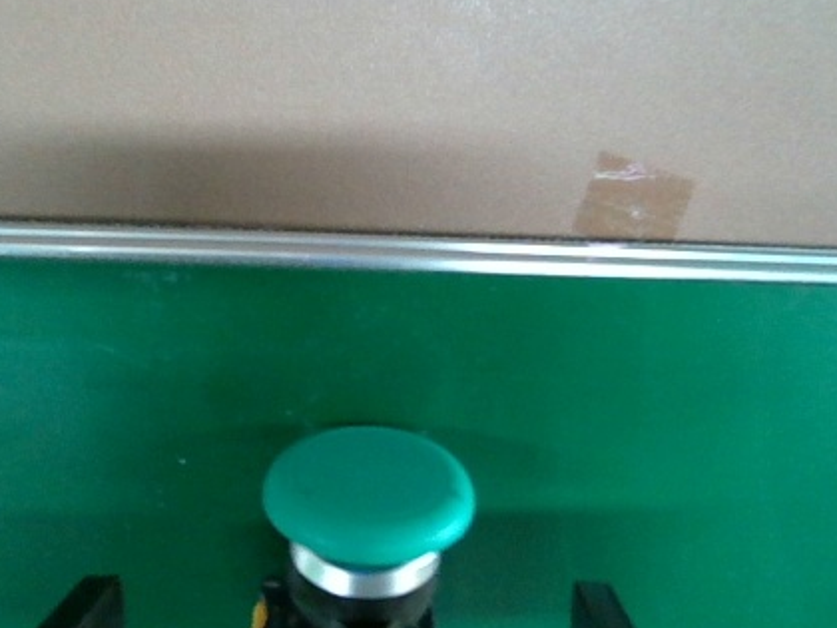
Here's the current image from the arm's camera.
Lining my fingers up with the green button at (365, 501) takes a sideways move of 0.3 centimeters to the right.
In the wrist view, the vertical jog that puts the tool tip in line with the green button at (365, 501) is 2.8 centimeters up.
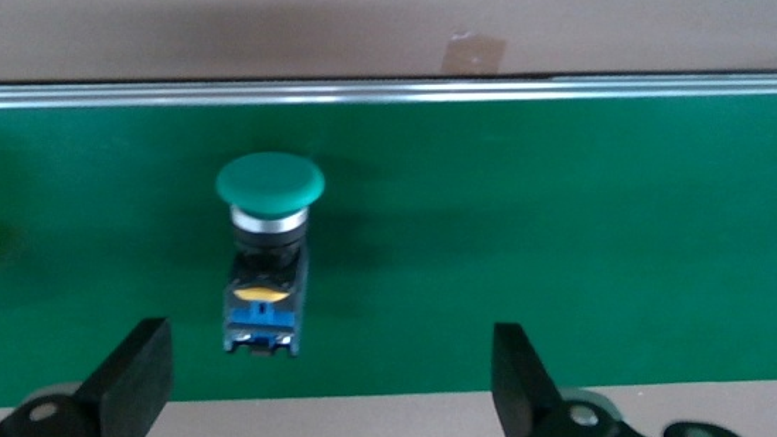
Lining my fingers up with the green button at (268, 252) takes a sideways move of 2.9 centimeters to the left.
In the wrist view, the vertical jog that puts the tool tip in line with the green button at (268, 252) is 1.1 centimeters up.
